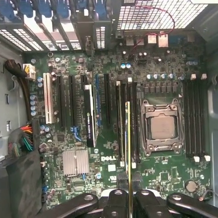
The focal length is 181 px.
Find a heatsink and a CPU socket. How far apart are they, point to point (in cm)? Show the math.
Heatsink: at (75, 162), depth ≈ 31.2 cm
CPU socket: at (162, 127), depth ≈ 32.3 cm
Gap in the image plane ≈ 16.4 cm
Depth gap = 32.3 − 31.2 = 1.1 cm
Total distance = √(gap in the image plane² + depth gap²) = √(16.4² + 1.1²) = 16.4 cm
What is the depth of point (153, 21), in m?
0.261
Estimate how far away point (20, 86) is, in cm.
29.2
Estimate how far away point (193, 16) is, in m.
0.250
